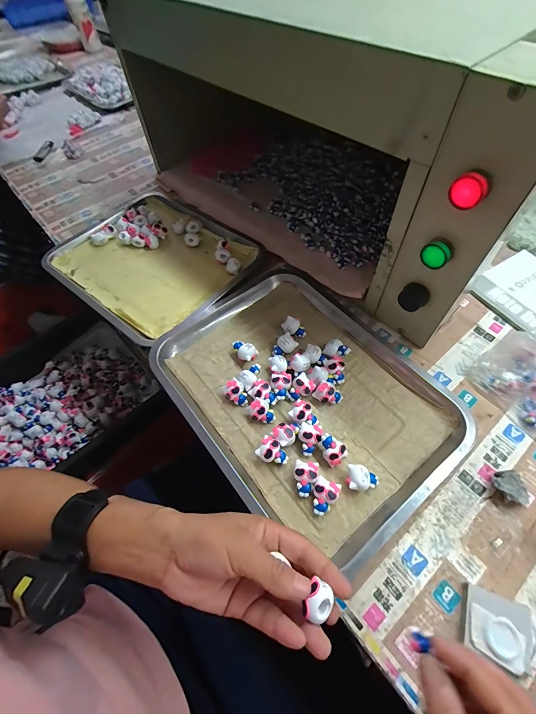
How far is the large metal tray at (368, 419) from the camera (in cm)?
39.3
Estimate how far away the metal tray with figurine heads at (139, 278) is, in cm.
56.6
